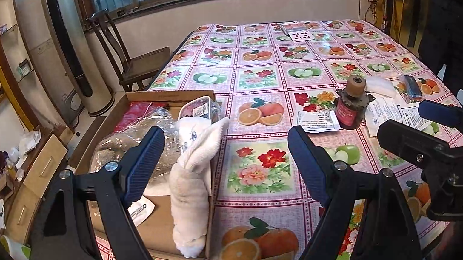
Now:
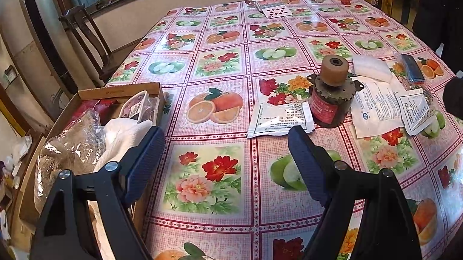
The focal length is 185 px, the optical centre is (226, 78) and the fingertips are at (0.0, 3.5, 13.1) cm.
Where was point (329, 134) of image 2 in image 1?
[349, 134]
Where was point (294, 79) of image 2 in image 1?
[321, 94]
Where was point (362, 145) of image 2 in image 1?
[373, 142]
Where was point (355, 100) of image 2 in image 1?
[368, 110]
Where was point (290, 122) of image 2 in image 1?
[322, 124]
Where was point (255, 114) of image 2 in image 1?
[295, 119]
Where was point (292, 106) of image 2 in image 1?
[322, 113]
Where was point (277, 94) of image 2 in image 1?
[309, 105]
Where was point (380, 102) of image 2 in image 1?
[386, 111]
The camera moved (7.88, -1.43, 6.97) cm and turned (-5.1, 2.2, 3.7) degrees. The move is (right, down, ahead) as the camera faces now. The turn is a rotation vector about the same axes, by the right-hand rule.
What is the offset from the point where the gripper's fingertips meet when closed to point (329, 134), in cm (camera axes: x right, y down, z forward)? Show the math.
In image 1: (349, 134)
Lens distortion: too large to triangulate
Estimated depth ≈ 21.7 cm
Right of the camera ≈ 14.0 cm
Down from the camera ≈ 7.6 cm
Offset = (right, down, depth) - fingertips = (14.0, 7.6, 21.7) - (0.0, 3.5, 13.1) = (14.0, 4.1, 8.6) cm
If I closed now, would that point be between the fingertips? no
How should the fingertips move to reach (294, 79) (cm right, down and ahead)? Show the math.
In image 1: (321, 94)
Lens distortion: too large to triangulate
Estimated depth ≈ 31.8 cm
Right of the camera ≈ 12.2 cm
Down from the camera ≈ 0.1 cm
Offset = (right, down, depth) - fingertips = (12.2, 0.1, 31.8) - (0.0, 3.5, 13.1) = (12.2, -3.4, 18.7) cm
If I closed now, would that point be between the fingertips? no
